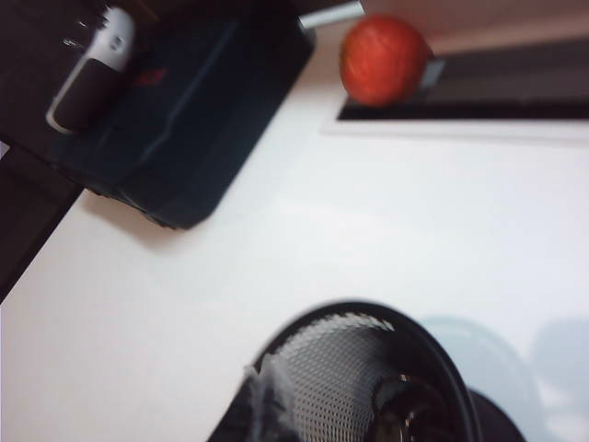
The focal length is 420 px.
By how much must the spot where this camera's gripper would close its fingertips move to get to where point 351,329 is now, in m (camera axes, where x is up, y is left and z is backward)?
(-0.005, -0.029, -0.066)

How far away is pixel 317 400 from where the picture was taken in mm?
179

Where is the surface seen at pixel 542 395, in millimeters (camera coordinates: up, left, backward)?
(-79, -109, -188)

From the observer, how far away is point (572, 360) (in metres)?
0.19

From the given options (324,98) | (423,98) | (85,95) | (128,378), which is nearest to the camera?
(423,98)

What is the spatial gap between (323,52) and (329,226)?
0.803 feet

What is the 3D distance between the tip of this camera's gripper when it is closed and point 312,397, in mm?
90

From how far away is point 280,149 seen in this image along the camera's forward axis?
1.399ft

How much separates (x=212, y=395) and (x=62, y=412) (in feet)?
0.70

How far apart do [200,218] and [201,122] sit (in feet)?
0.33

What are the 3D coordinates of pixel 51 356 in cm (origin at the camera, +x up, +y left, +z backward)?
(-16.1, 29.1, -49.3)

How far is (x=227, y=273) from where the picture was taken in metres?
0.37

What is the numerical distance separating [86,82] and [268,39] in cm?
23.1

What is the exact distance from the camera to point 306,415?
6.84 inches

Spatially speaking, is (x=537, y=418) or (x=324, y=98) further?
(x=324, y=98)

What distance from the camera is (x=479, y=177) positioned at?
0.874 feet

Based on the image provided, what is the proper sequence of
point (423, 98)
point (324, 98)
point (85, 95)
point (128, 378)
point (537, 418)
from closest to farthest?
point (537, 418)
point (423, 98)
point (128, 378)
point (324, 98)
point (85, 95)

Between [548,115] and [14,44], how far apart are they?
2.94m

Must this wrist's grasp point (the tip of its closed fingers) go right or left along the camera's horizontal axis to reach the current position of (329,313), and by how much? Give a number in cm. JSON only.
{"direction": "right", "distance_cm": 2.0}

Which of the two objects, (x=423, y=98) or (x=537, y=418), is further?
(x=423, y=98)

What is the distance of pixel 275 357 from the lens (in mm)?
165

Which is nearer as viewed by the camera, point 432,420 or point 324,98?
point 432,420

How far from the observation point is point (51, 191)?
97.41 inches

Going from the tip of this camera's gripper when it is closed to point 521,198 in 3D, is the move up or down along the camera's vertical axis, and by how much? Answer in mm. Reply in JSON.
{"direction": "up", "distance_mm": 49}

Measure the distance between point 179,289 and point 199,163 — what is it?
0.12 m

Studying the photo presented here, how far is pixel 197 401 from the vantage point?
313mm

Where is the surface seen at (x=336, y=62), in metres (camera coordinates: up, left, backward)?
(0.168, -0.039, -0.448)
